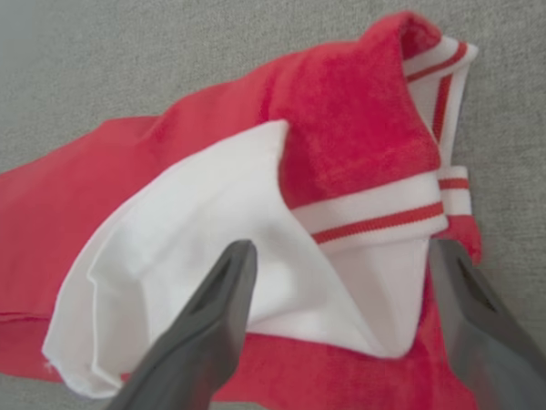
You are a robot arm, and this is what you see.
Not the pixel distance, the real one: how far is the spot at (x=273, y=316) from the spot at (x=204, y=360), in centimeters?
I get 5.7 centimeters.

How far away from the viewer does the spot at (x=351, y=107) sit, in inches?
Roughly 4.6 inches from the viewpoint.

